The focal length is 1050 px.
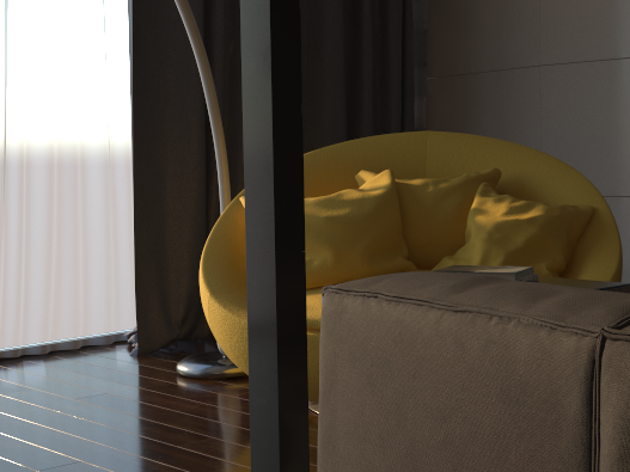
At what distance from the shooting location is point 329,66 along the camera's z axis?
19.1 ft

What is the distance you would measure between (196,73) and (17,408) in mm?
1840

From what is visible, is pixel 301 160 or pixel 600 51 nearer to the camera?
pixel 301 160

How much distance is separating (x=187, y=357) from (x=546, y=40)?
247 cm

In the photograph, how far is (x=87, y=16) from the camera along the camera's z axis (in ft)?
17.4

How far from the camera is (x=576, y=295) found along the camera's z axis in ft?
4.58

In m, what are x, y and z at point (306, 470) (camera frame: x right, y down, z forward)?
(-0.01, 0.46, 2.15)

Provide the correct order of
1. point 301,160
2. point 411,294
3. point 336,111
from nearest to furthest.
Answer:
point 411,294, point 301,160, point 336,111

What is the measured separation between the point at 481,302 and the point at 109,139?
13.6ft

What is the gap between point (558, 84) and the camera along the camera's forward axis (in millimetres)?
5417

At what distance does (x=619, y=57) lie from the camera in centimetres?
510

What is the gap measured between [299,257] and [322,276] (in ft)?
5.45

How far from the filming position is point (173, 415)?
3.84 m

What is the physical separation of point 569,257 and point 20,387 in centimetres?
221

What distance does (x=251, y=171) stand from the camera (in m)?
2.12

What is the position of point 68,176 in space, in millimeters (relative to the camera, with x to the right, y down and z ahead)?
(-1110, -278, 5244)

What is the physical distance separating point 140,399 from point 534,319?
2.98m

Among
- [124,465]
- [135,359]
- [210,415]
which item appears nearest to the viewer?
[124,465]

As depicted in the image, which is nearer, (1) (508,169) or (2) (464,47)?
(1) (508,169)

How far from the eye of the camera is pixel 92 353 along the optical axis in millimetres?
5221

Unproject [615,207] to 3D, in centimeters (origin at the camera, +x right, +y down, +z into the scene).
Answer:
(150, -15, 518)

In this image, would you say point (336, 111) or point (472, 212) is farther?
point (336, 111)

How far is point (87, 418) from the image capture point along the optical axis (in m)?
3.85
